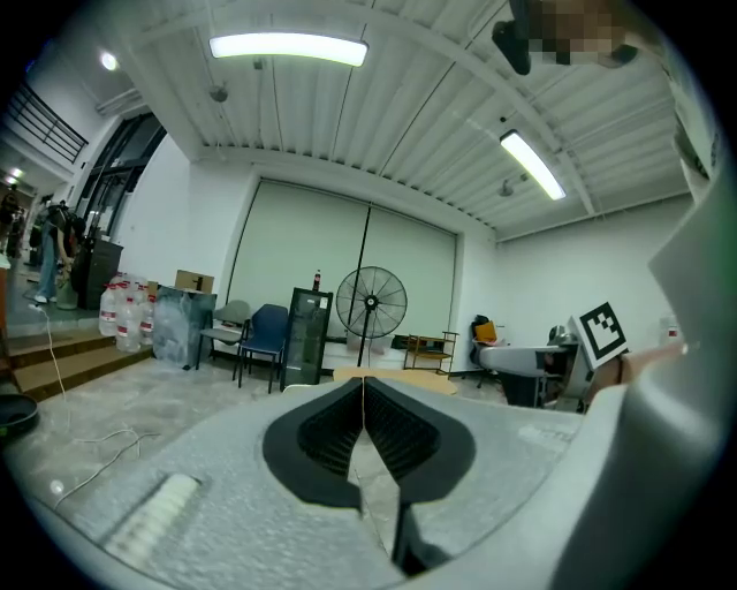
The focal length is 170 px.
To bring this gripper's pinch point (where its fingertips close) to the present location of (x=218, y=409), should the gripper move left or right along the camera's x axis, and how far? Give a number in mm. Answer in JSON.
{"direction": "left", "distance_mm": 1116}

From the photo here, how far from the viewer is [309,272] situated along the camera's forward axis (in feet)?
7.699

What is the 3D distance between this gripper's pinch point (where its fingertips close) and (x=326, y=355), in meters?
2.230

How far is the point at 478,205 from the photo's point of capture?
253.6 centimetres

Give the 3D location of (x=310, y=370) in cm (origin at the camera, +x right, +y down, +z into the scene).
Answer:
(-52.8, 76.6, 159.4)

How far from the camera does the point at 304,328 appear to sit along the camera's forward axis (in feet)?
5.248

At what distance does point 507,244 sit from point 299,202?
405.8cm

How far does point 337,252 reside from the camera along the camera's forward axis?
247.0 centimetres

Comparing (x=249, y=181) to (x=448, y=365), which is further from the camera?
(x=448, y=365)

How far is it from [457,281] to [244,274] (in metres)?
3.396

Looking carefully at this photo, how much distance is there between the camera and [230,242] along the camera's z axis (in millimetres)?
1892

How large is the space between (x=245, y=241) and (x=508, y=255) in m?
4.733

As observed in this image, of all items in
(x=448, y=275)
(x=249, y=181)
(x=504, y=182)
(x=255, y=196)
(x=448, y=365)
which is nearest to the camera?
(x=504, y=182)

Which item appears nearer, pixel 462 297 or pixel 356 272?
pixel 356 272

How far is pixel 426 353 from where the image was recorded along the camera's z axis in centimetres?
246.0

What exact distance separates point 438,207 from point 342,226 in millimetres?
1683

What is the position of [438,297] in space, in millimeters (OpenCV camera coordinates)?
(1276, 87, 2862)

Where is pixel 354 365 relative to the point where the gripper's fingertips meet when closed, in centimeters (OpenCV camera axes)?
(-14.1, 92.9, 212.4)

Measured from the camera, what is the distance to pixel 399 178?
2360 mm

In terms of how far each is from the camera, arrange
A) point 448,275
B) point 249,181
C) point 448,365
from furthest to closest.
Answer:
1. point 448,275
2. point 448,365
3. point 249,181

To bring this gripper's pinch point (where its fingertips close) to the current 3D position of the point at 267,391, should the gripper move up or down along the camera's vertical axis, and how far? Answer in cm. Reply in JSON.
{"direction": "down", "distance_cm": 90.9}

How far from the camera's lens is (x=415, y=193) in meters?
2.577

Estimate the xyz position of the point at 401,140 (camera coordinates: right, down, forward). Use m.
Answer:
(0.442, -1.814, 1.650)

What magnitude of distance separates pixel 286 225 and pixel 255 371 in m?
1.972

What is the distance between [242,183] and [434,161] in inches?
103.40

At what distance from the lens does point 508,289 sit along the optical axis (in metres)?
2.894

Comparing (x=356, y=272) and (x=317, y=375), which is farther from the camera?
(x=356, y=272)
